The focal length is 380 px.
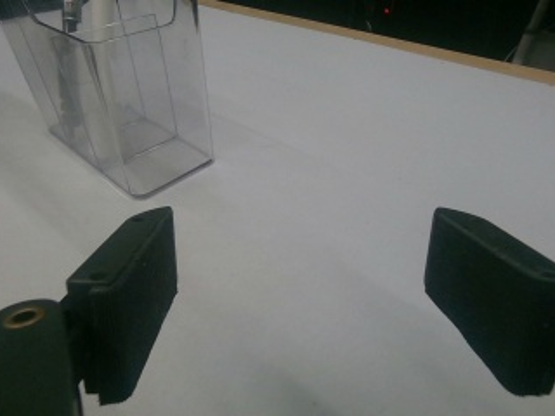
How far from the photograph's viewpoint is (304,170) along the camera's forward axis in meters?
0.24

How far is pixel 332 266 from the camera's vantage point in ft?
0.58

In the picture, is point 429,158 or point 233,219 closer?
point 233,219

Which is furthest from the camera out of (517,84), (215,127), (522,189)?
(517,84)

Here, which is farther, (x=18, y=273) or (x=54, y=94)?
(x=54, y=94)

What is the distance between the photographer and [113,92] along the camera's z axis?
16.9 cm

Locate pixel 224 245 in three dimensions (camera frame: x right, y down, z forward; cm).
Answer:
(-2.6, 1.8, 18.6)

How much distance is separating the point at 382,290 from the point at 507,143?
170 mm

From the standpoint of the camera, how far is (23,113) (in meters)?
0.29

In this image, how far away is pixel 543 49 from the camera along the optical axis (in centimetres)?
140.4

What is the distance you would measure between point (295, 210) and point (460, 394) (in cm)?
11.1

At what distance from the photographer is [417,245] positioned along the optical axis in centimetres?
18.9

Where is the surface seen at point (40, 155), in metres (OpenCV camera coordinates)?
(-0.160, -0.036, 0.246)

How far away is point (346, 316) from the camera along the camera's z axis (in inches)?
6.15

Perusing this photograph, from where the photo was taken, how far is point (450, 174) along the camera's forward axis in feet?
0.77

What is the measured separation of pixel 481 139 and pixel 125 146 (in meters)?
0.23

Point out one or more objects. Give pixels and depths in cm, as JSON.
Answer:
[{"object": "holder", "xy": [153, 130], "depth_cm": 19.5}]

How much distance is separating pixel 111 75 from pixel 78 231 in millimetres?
82
